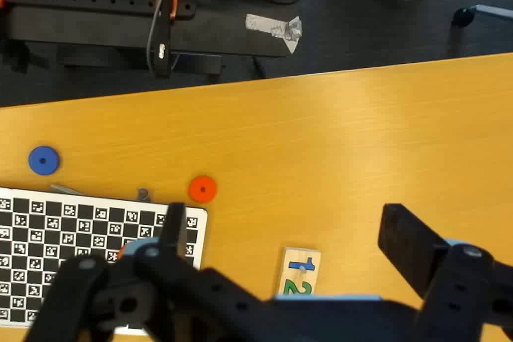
(1) Which side edge of the frame is the checkered board at pixel <35, 227> closest to: left or right?
Solution: left
(2) After rotating the picture half a turn, is the blue disc at pixel <44, 160> on the left or right of the orange disc at pixel <202, 189>?
Solution: right
(3) Pulling the checkered board at pixel <35, 227> to centre it in the picture: is the leading edge its left or right side?
Solution: right
(4) Of the two sideways gaps around the blue disc at pixel <44, 160>, is the gap to the left border the larger one?
Solution: no
